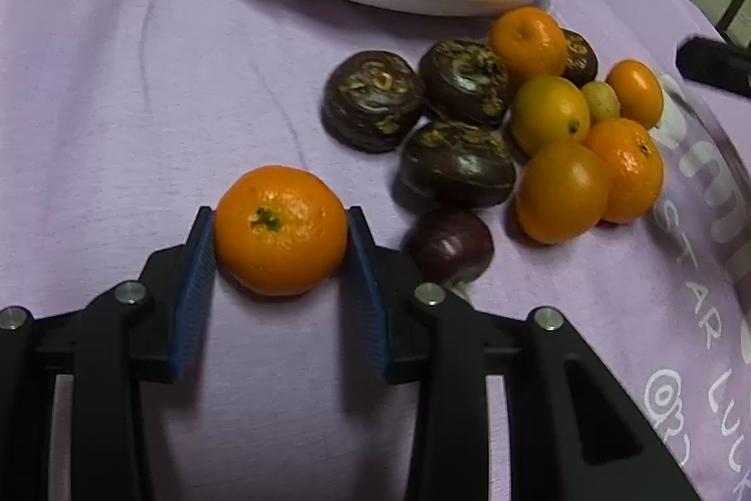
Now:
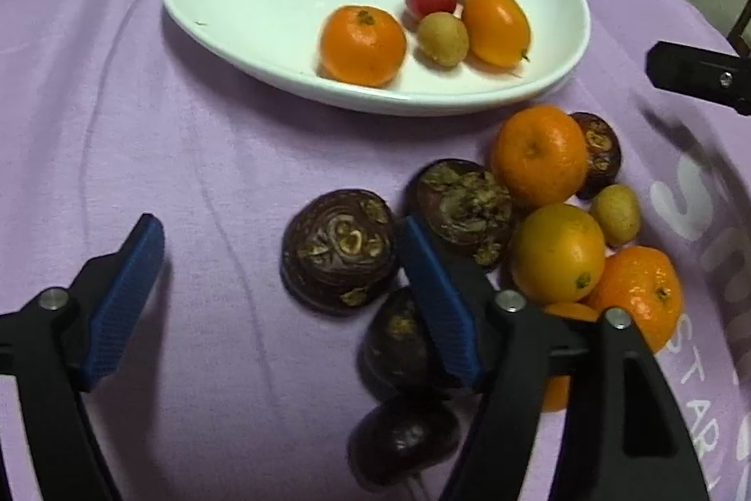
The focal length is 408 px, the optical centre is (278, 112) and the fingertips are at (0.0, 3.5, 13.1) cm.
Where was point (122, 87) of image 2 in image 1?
out of view
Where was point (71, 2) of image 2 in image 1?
out of view
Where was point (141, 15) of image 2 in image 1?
out of view
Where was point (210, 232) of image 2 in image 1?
[259, 91]
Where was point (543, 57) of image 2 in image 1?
out of view
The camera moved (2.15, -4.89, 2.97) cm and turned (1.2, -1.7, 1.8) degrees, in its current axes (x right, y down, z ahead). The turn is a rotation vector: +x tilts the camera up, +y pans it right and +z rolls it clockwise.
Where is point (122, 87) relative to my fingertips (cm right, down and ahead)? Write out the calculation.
In image 1: out of view, so can't triangulate
Depth ≈ 19.0 cm
Right of the camera ≈ -7.7 cm
Down from the camera ≈ -1.2 cm
Offset = (right, down, depth) − fingertips = (-7.7, -1.2, 19.0) − (0.0, 3.5, 13.1) = (-7.7, -4.7, 5.9) cm
Between the fingers? no
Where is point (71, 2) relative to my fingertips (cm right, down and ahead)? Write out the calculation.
In image 1: out of view, so can't triangulate
Depth ≈ 25.3 cm
Right of the camera ≈ -14.6 cm
Down from the camera ≈ -7.7 cm
Offset = (right, down, depth) − fingertips = (-14.6, -7.7, 25.3) − (0.0, 3.5, 13.1) = (-14.6, -11.2, 12.2) cm
Between the fingers? no
